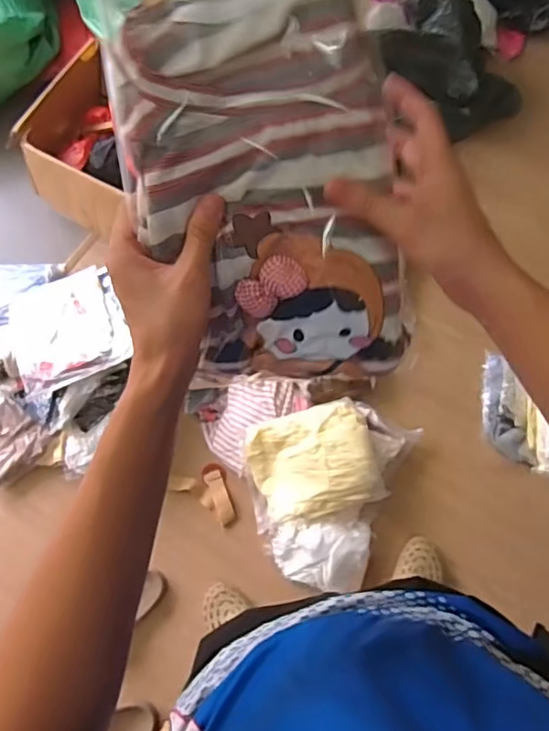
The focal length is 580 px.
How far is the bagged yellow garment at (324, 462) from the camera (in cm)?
142.6
